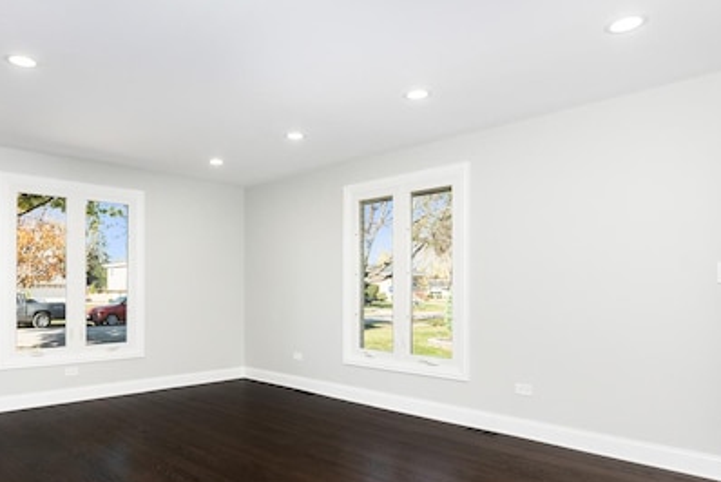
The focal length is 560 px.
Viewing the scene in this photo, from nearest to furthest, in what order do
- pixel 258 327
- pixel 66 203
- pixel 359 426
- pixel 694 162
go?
pixel 694 162 < pixel 359 426 < pixel 66 203 < pixel 258 327

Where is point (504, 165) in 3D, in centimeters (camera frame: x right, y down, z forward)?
(120, -62, 492)

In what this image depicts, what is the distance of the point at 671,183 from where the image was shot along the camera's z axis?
4060mm

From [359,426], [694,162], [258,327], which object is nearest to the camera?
[694,162]

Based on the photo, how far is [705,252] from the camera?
388 cm

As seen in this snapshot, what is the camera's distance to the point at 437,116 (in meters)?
4.70

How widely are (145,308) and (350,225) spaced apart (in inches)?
103

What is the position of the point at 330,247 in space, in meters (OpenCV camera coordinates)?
(-0.36, 0.08, 6.36)

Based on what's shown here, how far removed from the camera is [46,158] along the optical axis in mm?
5620

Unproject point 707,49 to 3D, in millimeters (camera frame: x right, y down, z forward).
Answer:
(2002, -1099, 3539)

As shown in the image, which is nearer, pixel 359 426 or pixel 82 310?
pixel 359 426

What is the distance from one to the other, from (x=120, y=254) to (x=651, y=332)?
209 inches

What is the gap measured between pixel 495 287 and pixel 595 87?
1709 millimetres

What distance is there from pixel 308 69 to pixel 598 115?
2251 mm

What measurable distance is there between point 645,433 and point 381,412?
91.9 inches

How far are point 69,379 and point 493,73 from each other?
509 cm

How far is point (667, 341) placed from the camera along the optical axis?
13.1ft

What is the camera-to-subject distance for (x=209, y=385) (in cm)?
670

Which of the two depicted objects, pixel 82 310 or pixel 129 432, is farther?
pixel 82 310

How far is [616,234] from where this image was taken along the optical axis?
4279 mm

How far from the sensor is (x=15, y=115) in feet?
14.3

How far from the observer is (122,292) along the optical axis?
6214mm
